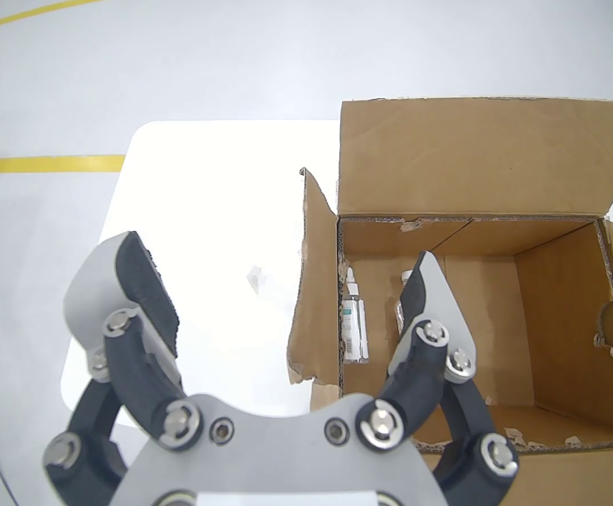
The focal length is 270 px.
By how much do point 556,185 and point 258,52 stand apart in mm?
1595

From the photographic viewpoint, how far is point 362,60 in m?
1.35

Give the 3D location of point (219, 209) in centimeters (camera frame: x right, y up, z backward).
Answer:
(-16.6, 8.3, -50.4)

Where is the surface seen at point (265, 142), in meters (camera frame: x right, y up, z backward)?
(-0.082, 0.225, -0.537)

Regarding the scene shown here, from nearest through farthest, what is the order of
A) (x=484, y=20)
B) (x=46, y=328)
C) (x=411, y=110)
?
(x=411, y=110) < (x=46, y=328) < (x=484, y=20)

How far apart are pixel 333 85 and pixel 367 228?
4.103 feet

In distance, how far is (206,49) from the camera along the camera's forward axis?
1.42 meters

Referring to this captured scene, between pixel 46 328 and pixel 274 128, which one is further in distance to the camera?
pixel 46 328

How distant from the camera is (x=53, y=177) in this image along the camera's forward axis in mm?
1235

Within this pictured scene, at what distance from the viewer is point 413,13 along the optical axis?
4.672 feet

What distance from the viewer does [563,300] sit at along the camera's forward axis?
35.8 cm

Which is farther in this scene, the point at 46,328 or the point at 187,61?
the point at 187,61

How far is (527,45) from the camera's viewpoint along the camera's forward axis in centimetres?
133.9

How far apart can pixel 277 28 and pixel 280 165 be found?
4.714ft

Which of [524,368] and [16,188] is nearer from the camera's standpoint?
[524,368]

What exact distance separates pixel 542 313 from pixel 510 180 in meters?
0.23

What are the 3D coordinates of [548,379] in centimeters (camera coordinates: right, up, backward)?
(33.2, -17.3, -37.7)

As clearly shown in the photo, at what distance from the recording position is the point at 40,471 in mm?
897

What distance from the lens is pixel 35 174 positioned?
1.24m

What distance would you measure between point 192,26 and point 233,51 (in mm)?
376

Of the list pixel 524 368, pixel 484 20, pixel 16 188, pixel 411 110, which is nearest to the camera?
pixel 411 110

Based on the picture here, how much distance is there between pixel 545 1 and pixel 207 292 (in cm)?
241.3

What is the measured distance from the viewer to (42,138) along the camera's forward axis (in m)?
1.30
